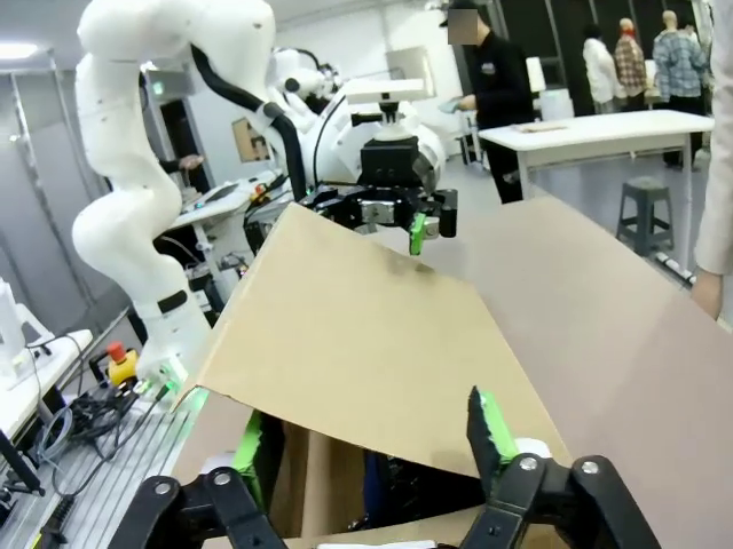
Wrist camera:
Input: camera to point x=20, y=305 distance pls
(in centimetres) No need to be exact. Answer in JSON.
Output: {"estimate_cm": 76}
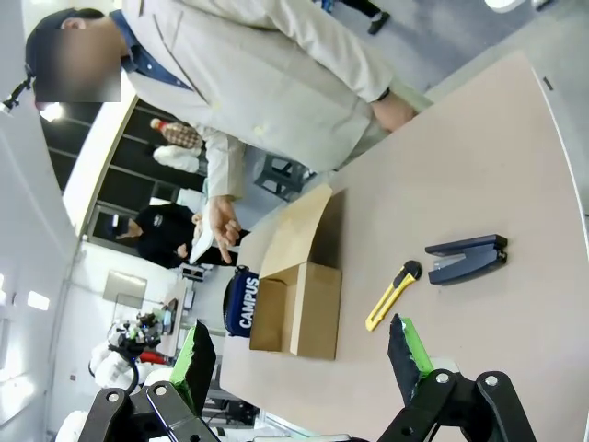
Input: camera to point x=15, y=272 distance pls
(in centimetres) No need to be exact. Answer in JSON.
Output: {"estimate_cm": 255}
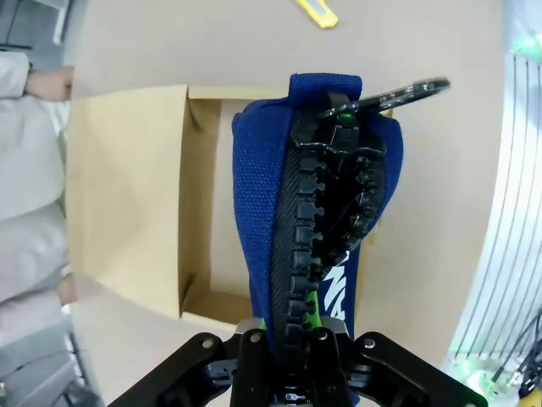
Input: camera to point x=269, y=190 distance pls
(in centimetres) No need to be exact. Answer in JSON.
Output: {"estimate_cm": 10}
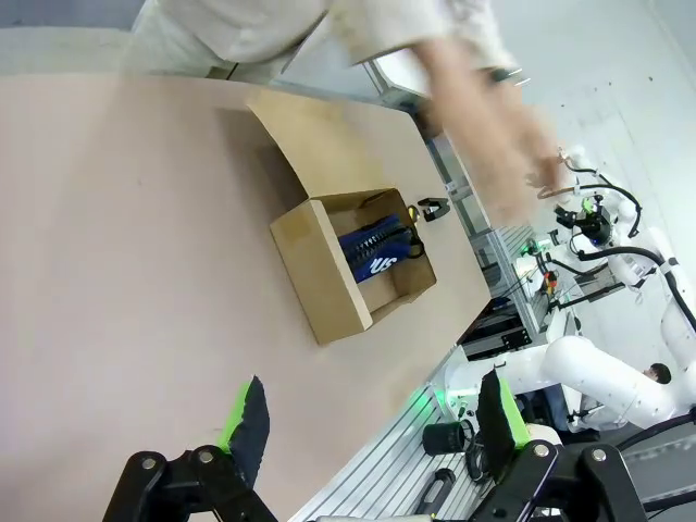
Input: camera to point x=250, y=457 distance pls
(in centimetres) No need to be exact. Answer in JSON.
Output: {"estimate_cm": 12}
